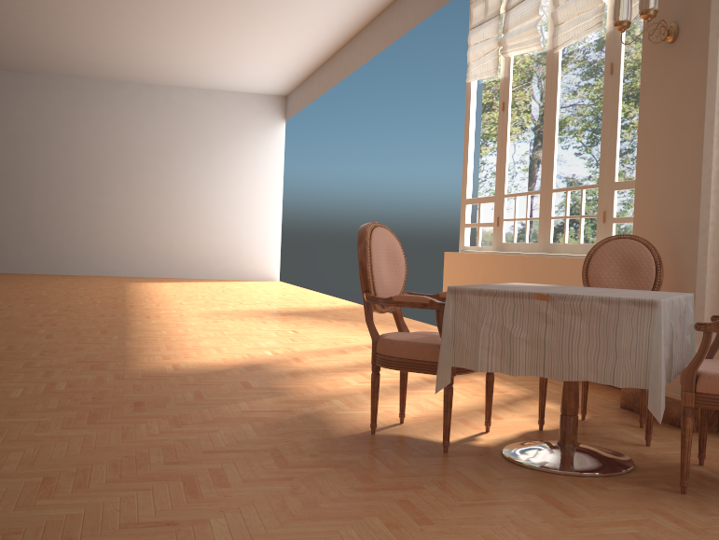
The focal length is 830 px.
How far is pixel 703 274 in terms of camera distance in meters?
3.91

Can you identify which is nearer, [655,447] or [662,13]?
[655,447]

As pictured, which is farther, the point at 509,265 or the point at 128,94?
the point at 128,94

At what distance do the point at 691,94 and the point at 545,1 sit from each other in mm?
2833

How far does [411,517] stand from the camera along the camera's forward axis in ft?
8.24

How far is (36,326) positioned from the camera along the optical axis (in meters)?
7.21

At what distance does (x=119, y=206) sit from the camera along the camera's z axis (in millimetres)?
16985

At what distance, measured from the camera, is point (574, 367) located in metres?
2.90

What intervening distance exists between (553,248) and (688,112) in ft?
7.62

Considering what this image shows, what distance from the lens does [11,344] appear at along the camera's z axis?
236 inches

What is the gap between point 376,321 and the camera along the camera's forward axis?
360 inches

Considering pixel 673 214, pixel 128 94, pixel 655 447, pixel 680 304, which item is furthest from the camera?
pixel 128 94

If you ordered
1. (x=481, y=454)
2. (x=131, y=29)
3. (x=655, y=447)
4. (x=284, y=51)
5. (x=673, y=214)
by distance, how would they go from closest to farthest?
(x=481, y=454)
(x=655, y=447)
(x=673, y=214)
(x=131, y=29)
(x=284, y=51)

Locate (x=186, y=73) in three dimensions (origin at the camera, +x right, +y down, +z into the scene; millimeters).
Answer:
(-3304, -3768, 15819)

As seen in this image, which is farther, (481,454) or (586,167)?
(586,167)

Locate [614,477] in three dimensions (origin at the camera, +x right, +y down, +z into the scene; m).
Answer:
(0.94, 0.77, 3.06)

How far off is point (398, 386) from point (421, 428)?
112 cm

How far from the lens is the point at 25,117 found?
647 inches

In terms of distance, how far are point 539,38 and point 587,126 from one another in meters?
1.01

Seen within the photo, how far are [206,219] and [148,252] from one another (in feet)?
4.51

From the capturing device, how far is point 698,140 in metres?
3.95

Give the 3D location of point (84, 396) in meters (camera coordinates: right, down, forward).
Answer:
(-1.39, 0.64, 4.17)

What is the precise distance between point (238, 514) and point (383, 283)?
145 cm
